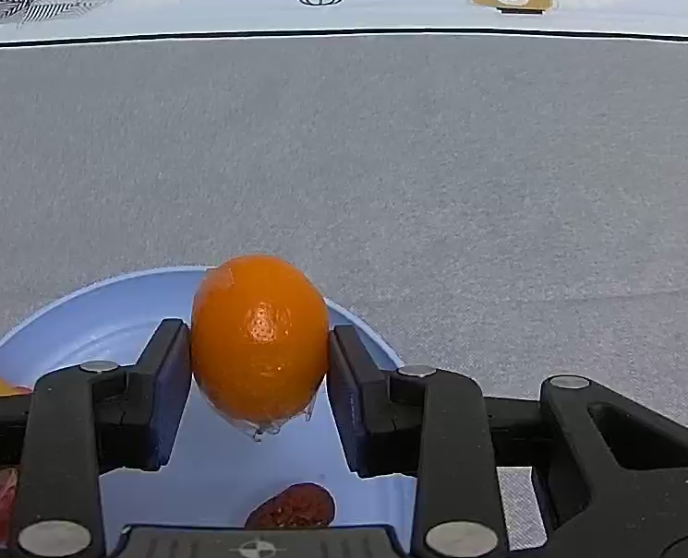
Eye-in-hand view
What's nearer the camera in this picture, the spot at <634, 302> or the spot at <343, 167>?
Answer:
spot at <634, 302>
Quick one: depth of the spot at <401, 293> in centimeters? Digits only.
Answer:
31.4
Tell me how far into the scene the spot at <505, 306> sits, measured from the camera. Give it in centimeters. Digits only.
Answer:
30.9
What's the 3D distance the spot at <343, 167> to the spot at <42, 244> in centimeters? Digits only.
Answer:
16.3
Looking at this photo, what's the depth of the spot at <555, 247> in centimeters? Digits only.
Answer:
32.9
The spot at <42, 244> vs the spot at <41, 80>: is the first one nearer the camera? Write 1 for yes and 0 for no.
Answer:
1
